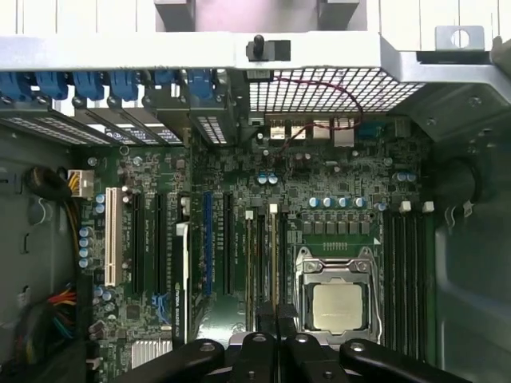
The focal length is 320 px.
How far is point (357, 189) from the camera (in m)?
0.288
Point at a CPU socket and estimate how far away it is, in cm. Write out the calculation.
Location: (334, 304)
Opposite edges: (295, 298), (374, 292)
Span in pixels = sqrt((374 - 295)^2 + (298 - 292)^2) = 79 px
Physical span ≈ 7.1 cm
Distance from the camera = focal length * physical span / span in pixels = 320 * 7.1 / 79 = 28.8 cm
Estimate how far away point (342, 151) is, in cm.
28.8
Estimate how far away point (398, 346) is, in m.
0.280
